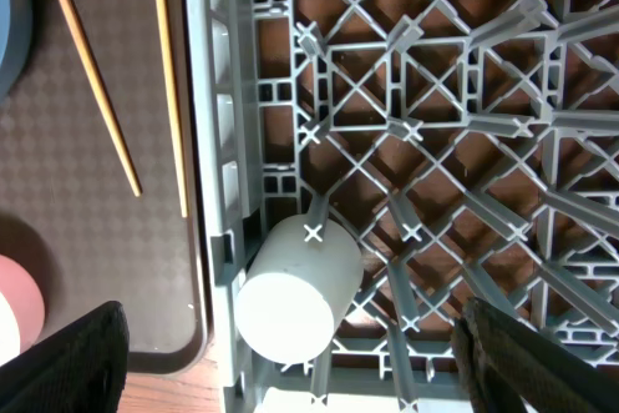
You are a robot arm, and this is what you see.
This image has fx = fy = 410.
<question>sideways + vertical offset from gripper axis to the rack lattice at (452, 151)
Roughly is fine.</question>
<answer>right: 12 centimeters and down: 3 centimeters</answer>
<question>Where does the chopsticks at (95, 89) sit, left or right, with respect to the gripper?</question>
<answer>left</answer>
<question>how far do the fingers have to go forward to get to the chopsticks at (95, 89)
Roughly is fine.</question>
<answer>25 centimeters</answer>
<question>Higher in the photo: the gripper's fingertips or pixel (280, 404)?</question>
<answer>the gripper's fingertips</answer>
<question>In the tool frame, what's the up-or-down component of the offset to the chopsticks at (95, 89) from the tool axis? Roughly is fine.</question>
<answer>1 centimeter up</answer>
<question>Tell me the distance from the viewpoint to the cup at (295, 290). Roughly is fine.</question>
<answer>23 centimeters</answer>
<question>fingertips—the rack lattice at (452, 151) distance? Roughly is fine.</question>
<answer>24 centimeters</answer>
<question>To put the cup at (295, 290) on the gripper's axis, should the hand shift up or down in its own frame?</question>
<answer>down</answer>
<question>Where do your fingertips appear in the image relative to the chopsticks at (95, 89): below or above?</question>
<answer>below</answer>
